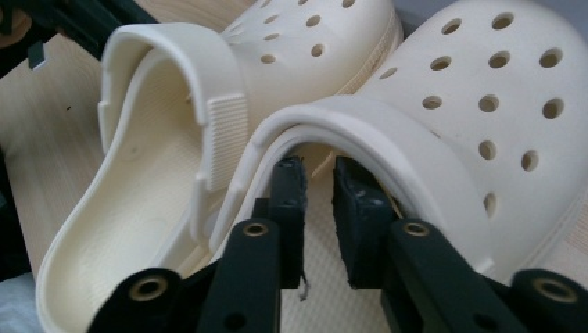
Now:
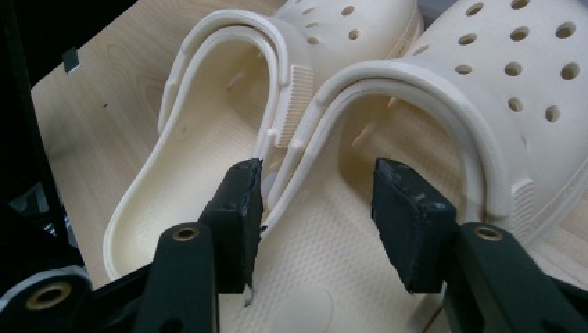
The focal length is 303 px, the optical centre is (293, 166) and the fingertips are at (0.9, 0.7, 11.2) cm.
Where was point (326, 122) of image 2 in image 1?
[265, 166]
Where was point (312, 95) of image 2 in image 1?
[250, 133]
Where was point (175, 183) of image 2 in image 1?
[125, 208]
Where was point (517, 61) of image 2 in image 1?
[494, 94]
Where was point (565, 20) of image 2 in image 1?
[551, 45]
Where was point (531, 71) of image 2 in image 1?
[509, 107]
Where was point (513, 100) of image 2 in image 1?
[487, 143]
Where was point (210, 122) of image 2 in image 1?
[165, 140]
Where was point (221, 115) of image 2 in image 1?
[174, 135]
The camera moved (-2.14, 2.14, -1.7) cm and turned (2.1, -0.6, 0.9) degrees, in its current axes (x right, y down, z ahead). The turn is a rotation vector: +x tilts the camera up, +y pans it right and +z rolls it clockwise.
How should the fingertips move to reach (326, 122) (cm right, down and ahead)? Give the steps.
In image 1: (265, 166)
Lens distortion: small
Without the rotation = (265, 166) rotated by (-2.1, 0.6, -0.9) degrees = (268, 178)
Parallax in x = 268 - 326 = -58 px
Pixels from centre = 268 - 293 = -25 px
Depth = (focal length × move right - pixels from centre × move ahead) / parallax = (303 × (-2.14) - (-25) × (-1.7)) / (-58) = (-648.42 - 42.5) / (-58) = -690.92 / (-58) = 11.9 cm
Right of the camera = (x - centre x) × depth / focal length = (326 - 293) × 11.9 / 303 = 1.3 cm
Down from the camera = (y - centre y) × depth / focal length = (122 - 166) × 11.9 / 303 = -1.7 cm
From the fingertips = (right, down, depth) - fingertips = (1.3, -1.7, 11.9) - (0.9, 0.7, 11.2) = (0.4, -2.4, 0.7) cm
Would closing now pinch that exact spot? no
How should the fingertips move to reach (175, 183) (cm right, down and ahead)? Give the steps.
In image 1: (125, 208)
Lens distortion: small
Without the rotation = (125, 208) rotated by (-2.1, 0.6, -0.9) degrees = (129, 222)
Parallax in x = 129 - 175 = -46 px
Pixels from centre = 129 - 293 = -164 px
Depth = (focal length × move right - pixels from centre × move ahead) / parallax = (303 × (-2.14) - (-164) × (-1.7)) / (-46) = (-648.42 - 278.8) / (-46) = -927.22 / (-46) = 20.2 cm
Right of the camera = (x - centre x) × depth / focal length = (175 - 293) × 20.2 / 303 = -7.9 cm
Down from the camera = (y - centre y) × depth / focal length = (183 - 166) × 20.2 / 303 = 1.1 cm
From the fingertips = (right, down, depth) - fingertips = (-7.9, 1.1, 20.2) - (0.9, 0.7, 11.2) = (-8.8, 0.4, 9.0) cm
Would closing now pinch that exact spot? no
